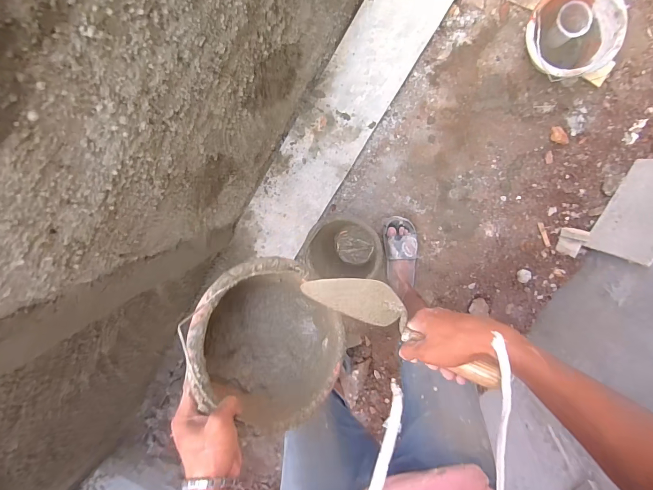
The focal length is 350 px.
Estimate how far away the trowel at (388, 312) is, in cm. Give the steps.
Edges: (304, 281), (500, 382)
Actual span ≈ 31.3 cm
Apparent span = sqrt((500 - 304)^2 + (382 - 281)^2) = 220 px
Distance from the camera = focal length * actual span / apparent span = 350 * 31.3 / 220 = 49.8 cm
